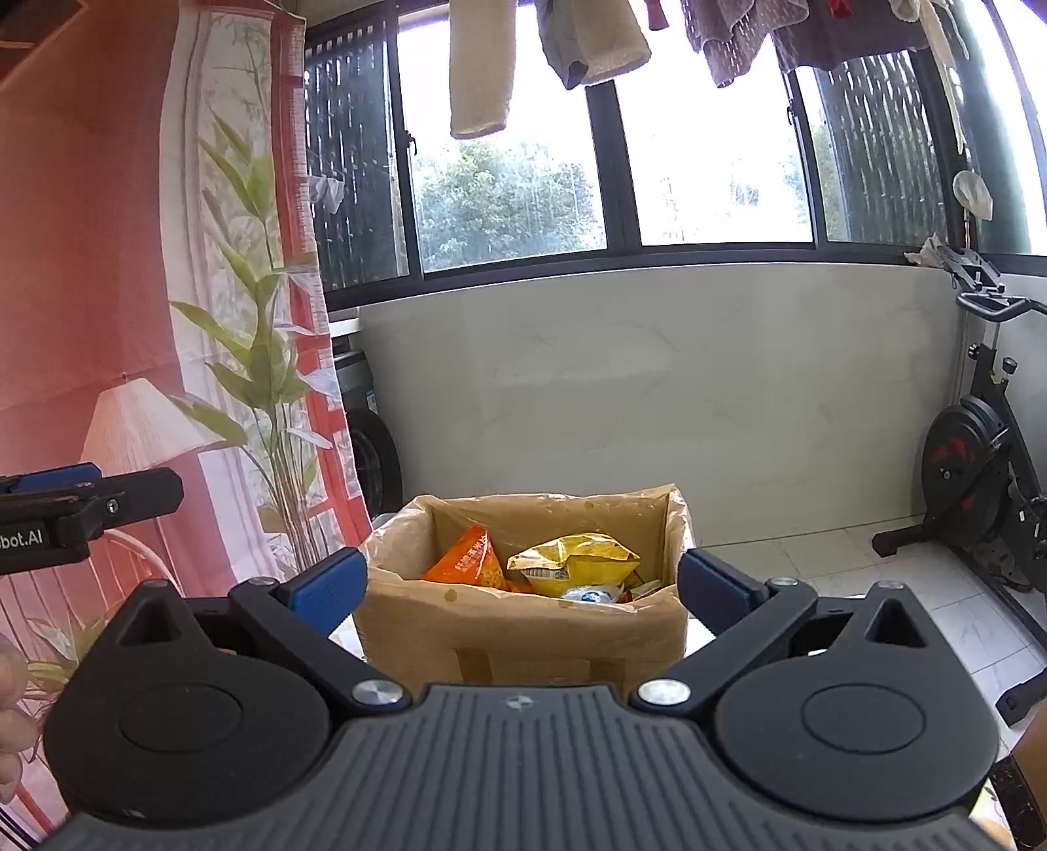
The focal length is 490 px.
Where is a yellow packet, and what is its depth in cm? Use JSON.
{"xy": [565, 562], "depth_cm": 44.9}
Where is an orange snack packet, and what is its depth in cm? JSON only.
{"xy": [470, 562], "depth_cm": 48.3}
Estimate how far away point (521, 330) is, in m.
1.53
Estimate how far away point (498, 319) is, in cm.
152.6
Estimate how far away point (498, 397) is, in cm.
159.1
